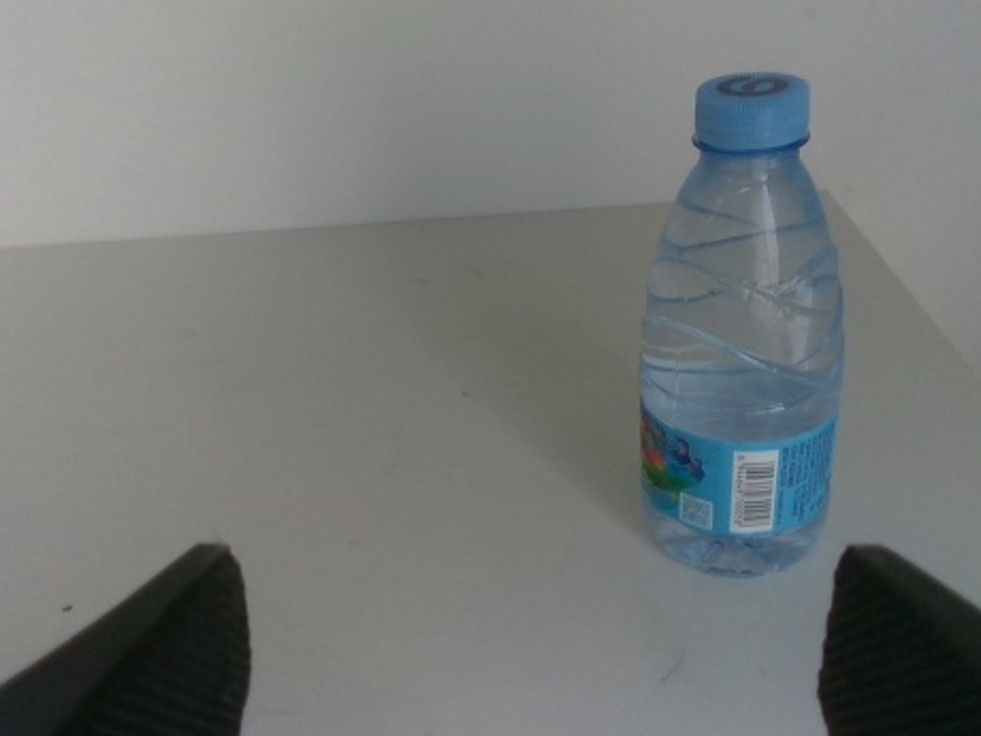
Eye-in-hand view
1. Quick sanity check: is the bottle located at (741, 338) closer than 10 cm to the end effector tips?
no
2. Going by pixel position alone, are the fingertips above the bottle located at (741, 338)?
no
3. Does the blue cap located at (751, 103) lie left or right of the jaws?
right
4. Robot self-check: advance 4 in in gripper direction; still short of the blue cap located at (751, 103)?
yes
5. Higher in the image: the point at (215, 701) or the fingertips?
the fingertips
